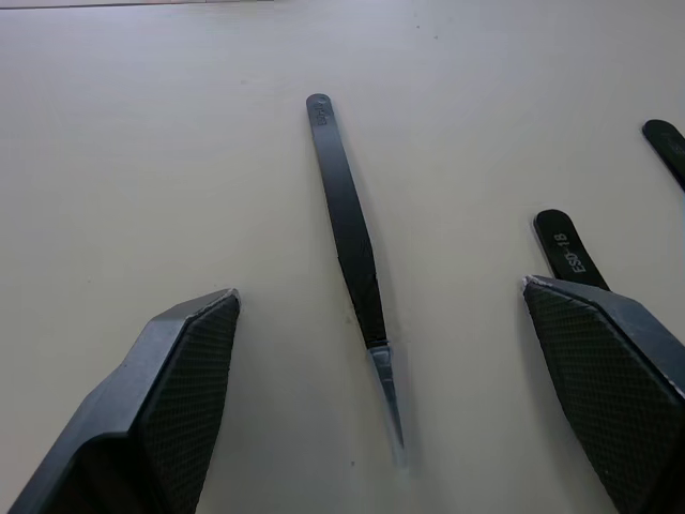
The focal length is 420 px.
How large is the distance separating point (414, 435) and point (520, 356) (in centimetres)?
3.0

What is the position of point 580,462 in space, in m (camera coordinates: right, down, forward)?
(0.053, 0.045, 0.091)

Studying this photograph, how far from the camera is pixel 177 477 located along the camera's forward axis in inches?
2.55

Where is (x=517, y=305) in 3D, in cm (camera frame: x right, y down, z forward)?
(4.3, 1.2, 10.2)

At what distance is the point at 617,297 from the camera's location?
0.251 ft

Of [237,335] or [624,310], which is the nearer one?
[624,310]

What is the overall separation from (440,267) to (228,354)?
0.056 metres

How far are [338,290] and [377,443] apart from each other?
0.038m

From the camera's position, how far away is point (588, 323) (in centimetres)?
7.4

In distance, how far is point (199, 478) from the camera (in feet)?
0.238

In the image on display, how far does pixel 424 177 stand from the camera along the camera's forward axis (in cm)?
12.9

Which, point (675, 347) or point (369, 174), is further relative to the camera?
point (369, 174)

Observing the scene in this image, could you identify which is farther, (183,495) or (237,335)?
(237,335)

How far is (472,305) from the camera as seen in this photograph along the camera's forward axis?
100 millimetres

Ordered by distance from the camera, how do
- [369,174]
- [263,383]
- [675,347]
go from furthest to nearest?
[369,174]
[263,383]
[675,347]

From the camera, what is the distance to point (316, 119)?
138mm

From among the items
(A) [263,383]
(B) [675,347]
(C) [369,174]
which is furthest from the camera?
(C) [369,174]

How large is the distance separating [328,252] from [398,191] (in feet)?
0.100

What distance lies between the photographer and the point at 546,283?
0.307 ft

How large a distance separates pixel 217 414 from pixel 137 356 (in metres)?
0.025

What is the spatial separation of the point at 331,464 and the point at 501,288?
0.188 ft

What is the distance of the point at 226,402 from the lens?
0.089 meters

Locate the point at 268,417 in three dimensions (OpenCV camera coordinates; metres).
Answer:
(-0.015, 0.034, 0.087)
